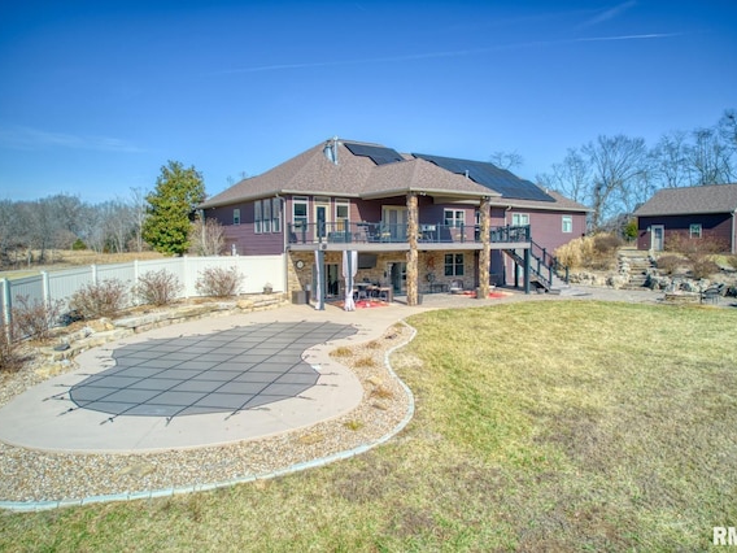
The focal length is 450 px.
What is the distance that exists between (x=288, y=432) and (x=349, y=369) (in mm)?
3215

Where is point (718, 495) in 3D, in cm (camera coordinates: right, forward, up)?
(399, 502, -249)

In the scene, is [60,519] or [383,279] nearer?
[60,519]

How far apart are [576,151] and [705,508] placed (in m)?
58.8

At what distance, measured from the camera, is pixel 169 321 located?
14281mm

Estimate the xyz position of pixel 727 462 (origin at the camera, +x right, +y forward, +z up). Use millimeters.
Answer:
(4670, 5714, -2421)

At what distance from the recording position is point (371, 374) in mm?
8915

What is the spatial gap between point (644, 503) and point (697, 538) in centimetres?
57

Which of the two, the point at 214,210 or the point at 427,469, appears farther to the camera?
the point at 214,210

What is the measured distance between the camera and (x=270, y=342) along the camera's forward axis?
1189 cm

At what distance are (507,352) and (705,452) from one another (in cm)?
525

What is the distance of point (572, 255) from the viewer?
27401mm

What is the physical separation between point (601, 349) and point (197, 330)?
11367mm

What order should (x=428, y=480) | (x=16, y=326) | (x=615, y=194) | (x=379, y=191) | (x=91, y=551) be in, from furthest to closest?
(x=615, y=194), (x=379, y=191), (x=16, y=326), (x=428, y=480), (x=91, y=551)

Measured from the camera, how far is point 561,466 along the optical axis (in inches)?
219

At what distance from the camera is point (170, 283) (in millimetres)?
16493

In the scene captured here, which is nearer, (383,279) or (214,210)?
(383,279)

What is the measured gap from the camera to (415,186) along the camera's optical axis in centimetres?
1792

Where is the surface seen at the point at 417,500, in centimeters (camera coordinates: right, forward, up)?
(52, 476, -239)

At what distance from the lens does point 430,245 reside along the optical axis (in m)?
19.3

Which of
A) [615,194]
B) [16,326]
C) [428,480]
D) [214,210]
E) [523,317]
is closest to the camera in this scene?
[428,480]

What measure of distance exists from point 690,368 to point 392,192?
12.2 meters

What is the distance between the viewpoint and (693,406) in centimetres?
753
